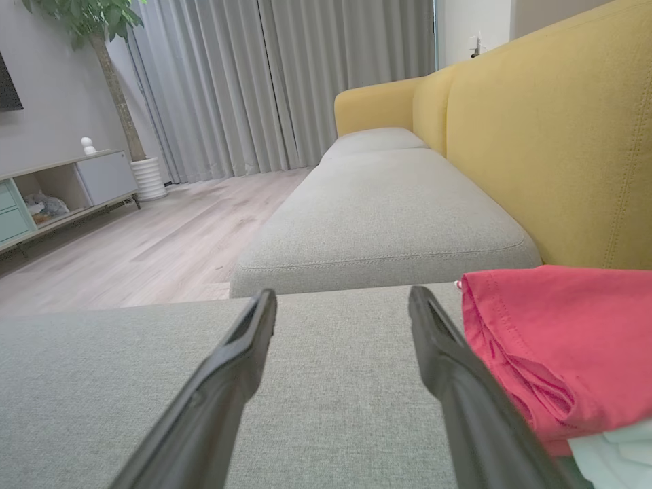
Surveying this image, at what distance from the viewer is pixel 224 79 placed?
344.3 cm

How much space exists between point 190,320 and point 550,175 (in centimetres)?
60.7

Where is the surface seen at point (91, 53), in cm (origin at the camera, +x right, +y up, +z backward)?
(-194.7, 158.1, -289.7)

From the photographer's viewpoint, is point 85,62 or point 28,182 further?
point 85,62

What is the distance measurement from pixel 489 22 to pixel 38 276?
103.36 inches

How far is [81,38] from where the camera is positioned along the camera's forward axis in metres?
2.750

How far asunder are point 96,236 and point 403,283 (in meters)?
2.453

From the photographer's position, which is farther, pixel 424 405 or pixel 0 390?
pixel 0 390

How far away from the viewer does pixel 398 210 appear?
2.190 feet

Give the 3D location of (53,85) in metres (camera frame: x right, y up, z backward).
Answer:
(-2.002, 1.172, -2.551)

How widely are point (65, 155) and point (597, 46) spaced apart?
319.6 cm

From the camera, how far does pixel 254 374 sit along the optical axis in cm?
8.4

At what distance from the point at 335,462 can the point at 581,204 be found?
51.9 cm

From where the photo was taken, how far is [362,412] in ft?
0.701

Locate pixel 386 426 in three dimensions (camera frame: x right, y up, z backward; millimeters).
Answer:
(38, -114, -201)

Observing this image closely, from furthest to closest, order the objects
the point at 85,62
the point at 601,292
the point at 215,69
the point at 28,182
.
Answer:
the point at 215,69 → the point at 85,62 → the point at 28,182 → the point at 601,292

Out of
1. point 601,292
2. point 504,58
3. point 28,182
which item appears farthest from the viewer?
point 28,182

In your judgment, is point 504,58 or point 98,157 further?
point 98,157

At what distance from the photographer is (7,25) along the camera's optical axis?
2252mm

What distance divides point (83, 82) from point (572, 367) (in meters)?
3.628

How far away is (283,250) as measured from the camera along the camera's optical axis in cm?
61.8

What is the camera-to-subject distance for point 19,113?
229.4 cm

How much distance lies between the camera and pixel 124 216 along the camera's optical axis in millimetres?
2722
